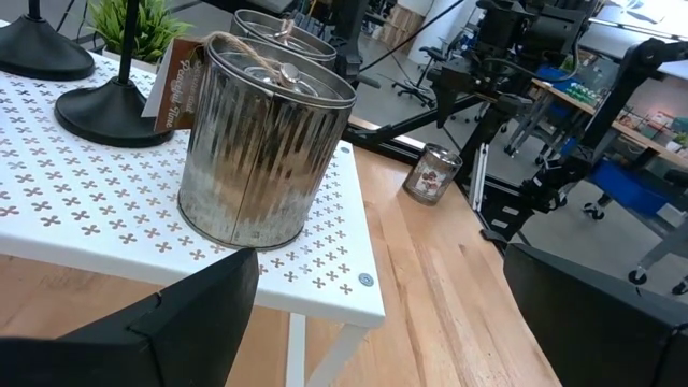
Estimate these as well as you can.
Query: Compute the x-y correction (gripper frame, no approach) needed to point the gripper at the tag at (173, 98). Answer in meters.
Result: 0.098 m to the left, 0.043 m up
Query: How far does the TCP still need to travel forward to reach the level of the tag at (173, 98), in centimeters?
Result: 8.5 cm
